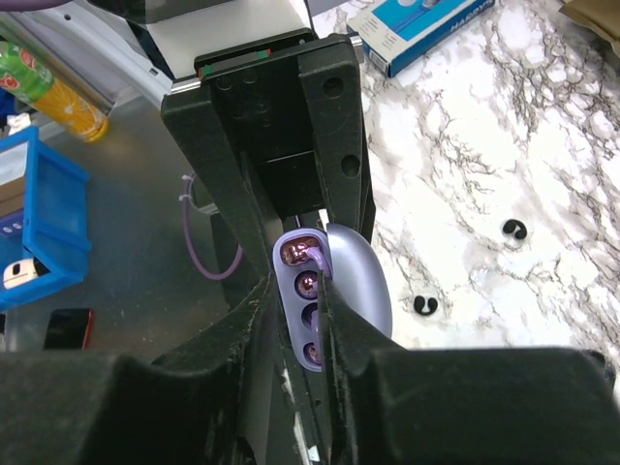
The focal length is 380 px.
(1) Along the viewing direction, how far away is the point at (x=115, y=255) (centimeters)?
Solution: about 59.3 cm
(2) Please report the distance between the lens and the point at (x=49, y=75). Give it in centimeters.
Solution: about 58.0 cm
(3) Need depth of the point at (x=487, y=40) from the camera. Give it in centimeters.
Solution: about 54.6 cm
